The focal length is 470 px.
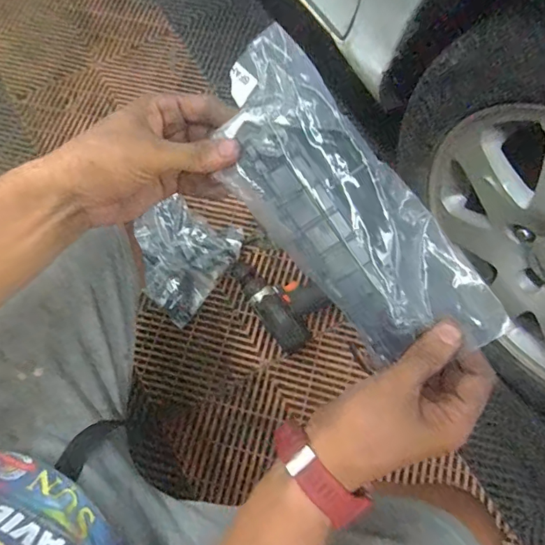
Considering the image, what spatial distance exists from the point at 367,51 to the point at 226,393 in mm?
583

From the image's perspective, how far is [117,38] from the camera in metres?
1.123

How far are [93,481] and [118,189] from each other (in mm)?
287

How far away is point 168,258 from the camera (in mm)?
866

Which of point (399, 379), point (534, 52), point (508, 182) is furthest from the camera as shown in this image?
point (508, 182)

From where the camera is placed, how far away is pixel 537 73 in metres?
0.450

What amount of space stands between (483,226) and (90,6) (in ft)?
3.467

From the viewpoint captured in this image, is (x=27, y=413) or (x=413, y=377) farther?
(x=27, y=413)

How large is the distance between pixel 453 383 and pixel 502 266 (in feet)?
1.241

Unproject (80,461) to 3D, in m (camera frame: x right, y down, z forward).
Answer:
(-0.184, 0.180, 0.449)

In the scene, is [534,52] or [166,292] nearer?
[534,52]

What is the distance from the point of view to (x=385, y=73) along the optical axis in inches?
25.97

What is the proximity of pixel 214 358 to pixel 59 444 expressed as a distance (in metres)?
0.396

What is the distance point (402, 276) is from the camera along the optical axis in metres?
0.339

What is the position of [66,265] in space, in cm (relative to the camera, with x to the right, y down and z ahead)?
(-21.7, -0.8, 49.5)

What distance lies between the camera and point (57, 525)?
14.24 inches

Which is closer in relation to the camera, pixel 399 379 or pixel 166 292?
pixel 399 379

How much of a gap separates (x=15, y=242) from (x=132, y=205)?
8.3cm

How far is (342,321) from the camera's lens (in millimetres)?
839

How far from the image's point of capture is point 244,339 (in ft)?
2.751

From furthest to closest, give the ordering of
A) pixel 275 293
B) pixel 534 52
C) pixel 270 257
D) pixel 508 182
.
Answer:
pixel 270 257 > pixel 275 293 > pixel 508 182 > pixel 534 52

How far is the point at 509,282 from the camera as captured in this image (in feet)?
2.133

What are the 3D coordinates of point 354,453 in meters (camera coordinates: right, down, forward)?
(0.054, 0.119, 0.309)
